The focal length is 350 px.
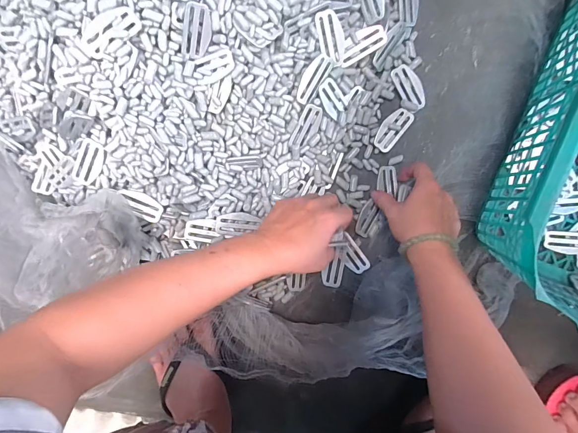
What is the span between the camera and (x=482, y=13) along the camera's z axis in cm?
42.0

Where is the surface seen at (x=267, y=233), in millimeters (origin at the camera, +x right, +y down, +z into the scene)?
(-22, 17, 359)

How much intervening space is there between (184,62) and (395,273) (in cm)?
35.2

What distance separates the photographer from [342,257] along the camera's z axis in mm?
463

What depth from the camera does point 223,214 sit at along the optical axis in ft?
1.419

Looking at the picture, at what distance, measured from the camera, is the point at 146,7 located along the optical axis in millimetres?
357

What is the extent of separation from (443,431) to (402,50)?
0.406m

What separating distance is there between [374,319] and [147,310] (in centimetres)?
26.8

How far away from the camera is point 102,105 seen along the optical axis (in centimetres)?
38.0

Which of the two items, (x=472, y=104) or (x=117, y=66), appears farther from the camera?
(x=472, y=104)

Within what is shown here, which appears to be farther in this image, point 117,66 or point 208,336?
point 208,336

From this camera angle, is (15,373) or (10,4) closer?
(15,373)

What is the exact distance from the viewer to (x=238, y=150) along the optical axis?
1.419 feet

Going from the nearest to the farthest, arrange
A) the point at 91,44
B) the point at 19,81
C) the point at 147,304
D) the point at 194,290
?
the point at 147,304 < the point at 194,290 < the point at 91,44 < the point at 19,81

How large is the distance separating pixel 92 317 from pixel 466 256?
0.433 m

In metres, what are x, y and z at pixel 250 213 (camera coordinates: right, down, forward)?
(-0.049, -0.004, 0.448)

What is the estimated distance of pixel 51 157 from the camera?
17.21 inches

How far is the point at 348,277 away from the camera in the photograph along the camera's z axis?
468 millimetres

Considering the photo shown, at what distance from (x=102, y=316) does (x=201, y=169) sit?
21.4cm

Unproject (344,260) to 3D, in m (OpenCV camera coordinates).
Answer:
(0.074, 0.059, 0.464)

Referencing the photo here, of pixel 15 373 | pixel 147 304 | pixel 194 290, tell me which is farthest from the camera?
pixel 194 290

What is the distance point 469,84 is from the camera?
1.423 feet

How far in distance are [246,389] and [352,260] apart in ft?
0.789
